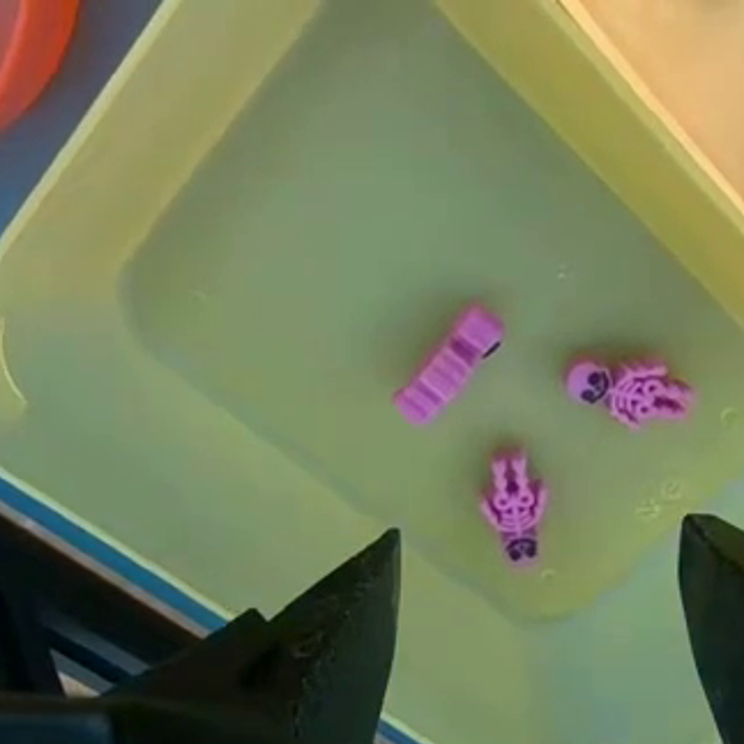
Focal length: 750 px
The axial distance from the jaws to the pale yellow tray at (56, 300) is 66 mm.
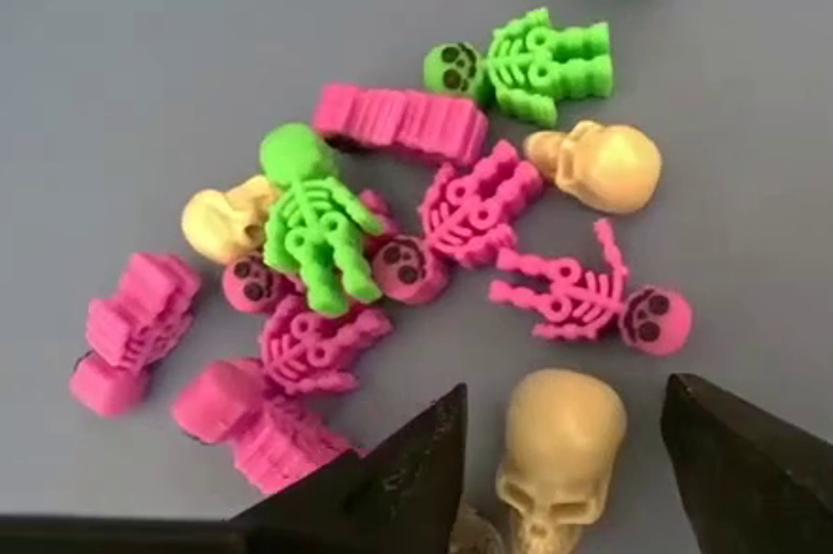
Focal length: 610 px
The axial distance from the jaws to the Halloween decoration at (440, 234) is 8 mm.
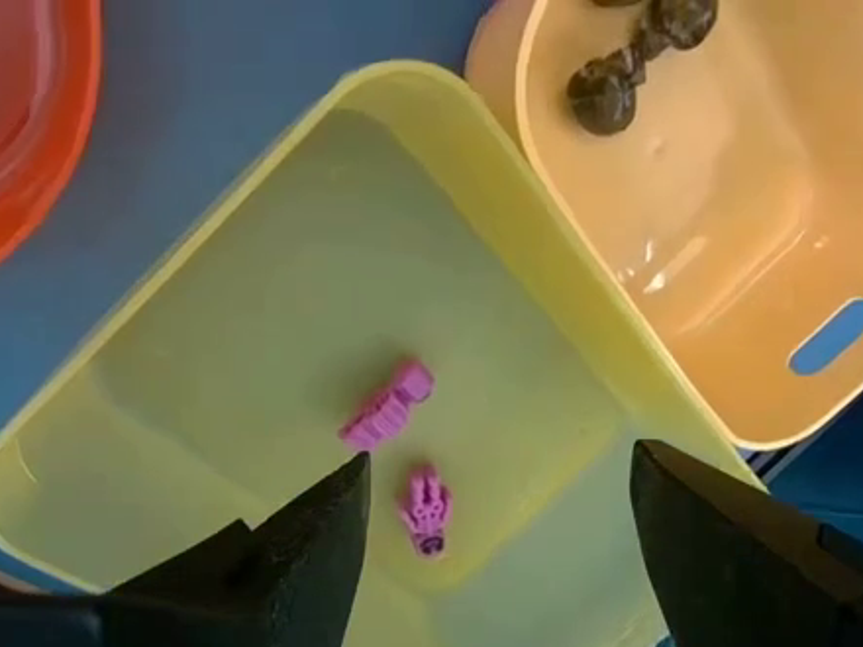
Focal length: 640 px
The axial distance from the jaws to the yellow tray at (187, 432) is 80 mm.
